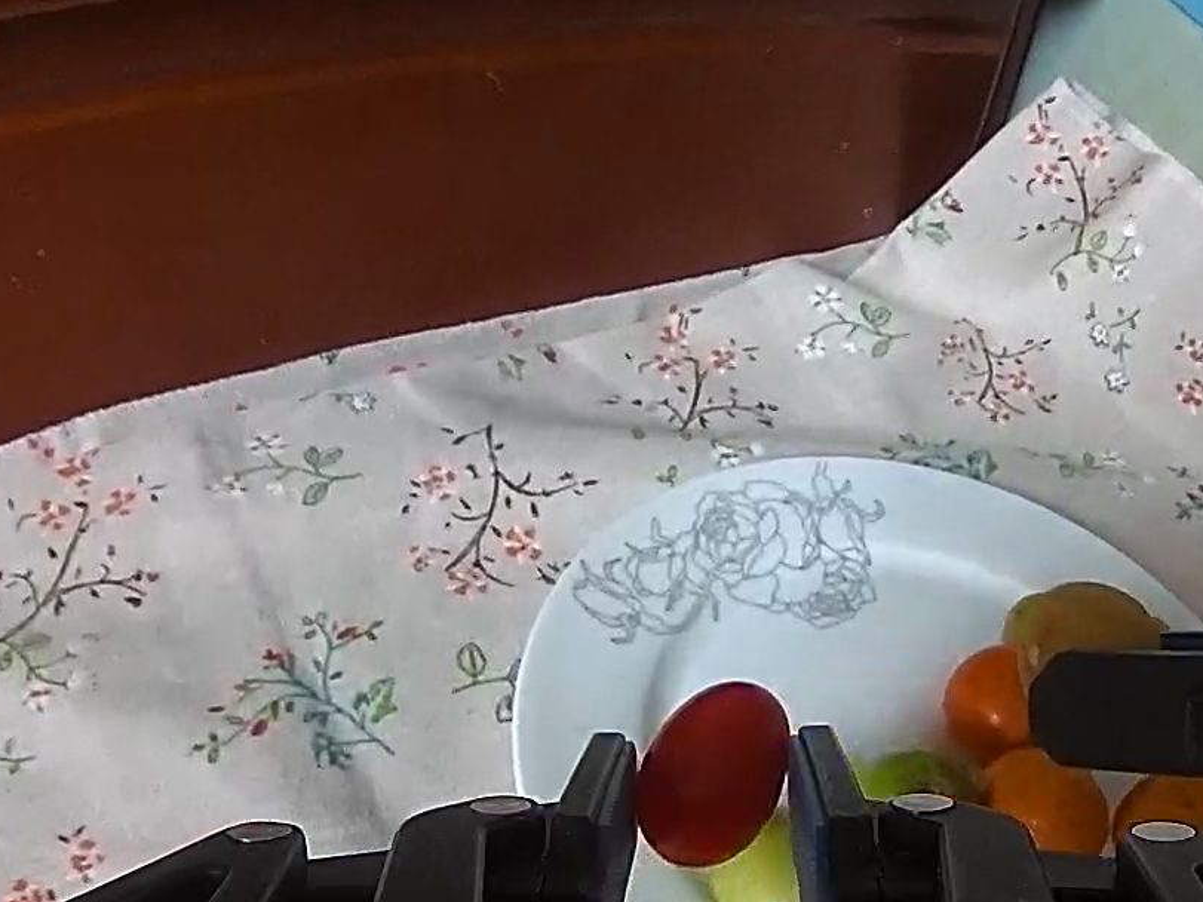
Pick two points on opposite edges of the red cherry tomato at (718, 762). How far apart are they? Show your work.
Physical span ≈ 2.7 cm
Opposite edges: (670, 860), (757, 685)
Span in the image = √((757 - 670)² + (860 - 685)²) = 195 px
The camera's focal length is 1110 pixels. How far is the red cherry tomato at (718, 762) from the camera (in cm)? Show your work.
Depth = focal length × physical span / span in the image = 1110 × 2.7 / 195 = 15.4 cm
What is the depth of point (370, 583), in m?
0.276
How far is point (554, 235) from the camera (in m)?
0.342
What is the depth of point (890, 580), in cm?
30.9
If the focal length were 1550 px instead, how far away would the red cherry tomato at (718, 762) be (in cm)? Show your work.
Depth = focal length × physical span / span in the image = 1550 × 2.7 / 195 = 21.5 cm
